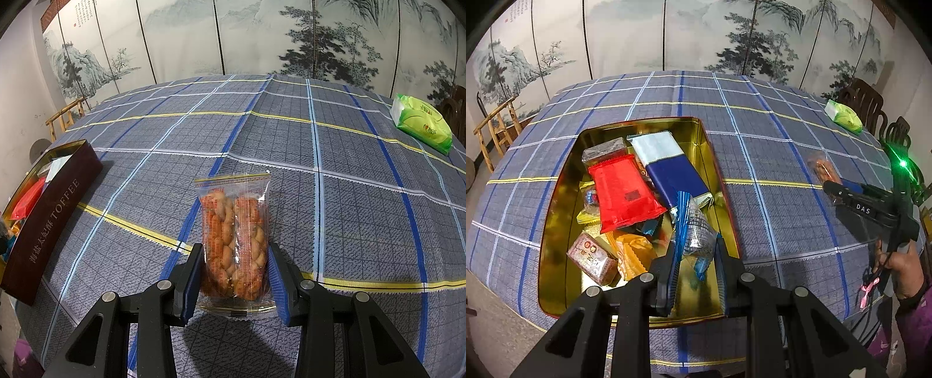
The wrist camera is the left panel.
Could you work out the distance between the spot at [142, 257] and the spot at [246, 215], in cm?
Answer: 8.9 centimeters.
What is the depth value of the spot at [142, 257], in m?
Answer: 0.132 meters.
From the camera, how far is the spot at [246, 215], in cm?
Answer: 12.4 centimeters.
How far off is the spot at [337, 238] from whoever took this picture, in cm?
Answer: 12.5 centimeters.
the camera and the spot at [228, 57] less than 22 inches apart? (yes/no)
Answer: No.
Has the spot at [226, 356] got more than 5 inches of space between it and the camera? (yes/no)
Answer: No.
